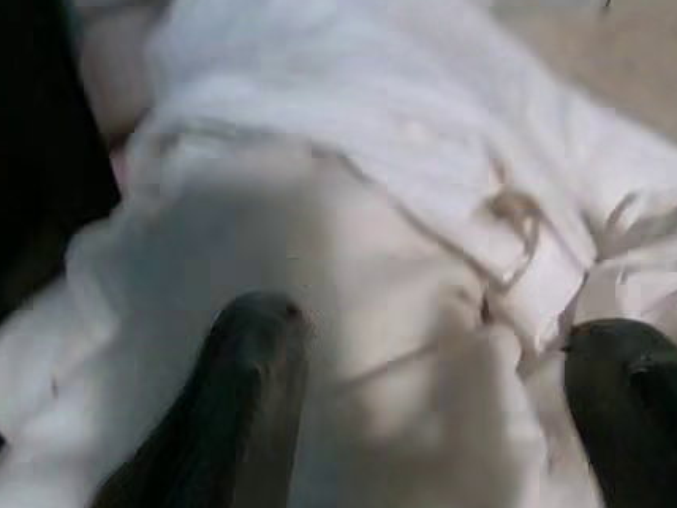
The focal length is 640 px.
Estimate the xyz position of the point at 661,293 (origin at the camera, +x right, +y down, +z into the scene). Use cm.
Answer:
(8.6, 1.1, 16.3)

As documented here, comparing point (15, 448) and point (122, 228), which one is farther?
point (122, 228)

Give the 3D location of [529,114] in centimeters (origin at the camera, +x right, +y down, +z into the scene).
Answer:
(7.5, -5.4, 24.5)

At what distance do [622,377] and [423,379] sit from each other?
63mm

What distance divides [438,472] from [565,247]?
0.258ft

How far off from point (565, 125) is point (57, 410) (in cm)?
21.6

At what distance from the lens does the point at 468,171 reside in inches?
6.65

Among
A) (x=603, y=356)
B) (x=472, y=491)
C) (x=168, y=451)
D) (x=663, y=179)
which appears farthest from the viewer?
(x=663, y=179)

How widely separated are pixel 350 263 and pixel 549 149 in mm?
137

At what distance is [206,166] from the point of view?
0.177 metres

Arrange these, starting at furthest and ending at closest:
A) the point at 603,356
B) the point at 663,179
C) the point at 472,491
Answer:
the point at 663,179 > the point at 472,491 > the point at 603,356

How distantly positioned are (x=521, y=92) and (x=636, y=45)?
0.508 ft

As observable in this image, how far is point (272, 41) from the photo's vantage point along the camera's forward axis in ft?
0.677

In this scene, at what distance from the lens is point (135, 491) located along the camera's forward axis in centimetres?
6.4

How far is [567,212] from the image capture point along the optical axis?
0.188 meters

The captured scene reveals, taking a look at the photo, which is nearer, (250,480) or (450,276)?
(250,480)

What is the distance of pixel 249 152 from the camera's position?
0.571ft

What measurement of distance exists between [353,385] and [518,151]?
0.103 meters

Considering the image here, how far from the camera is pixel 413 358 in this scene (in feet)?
0.468

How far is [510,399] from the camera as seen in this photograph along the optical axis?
14.4 centimetres

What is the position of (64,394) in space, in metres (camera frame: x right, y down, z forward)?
(-0.059, 0.031, 0.141)

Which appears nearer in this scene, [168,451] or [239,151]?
[168,451]

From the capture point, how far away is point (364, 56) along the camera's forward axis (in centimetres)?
19.7
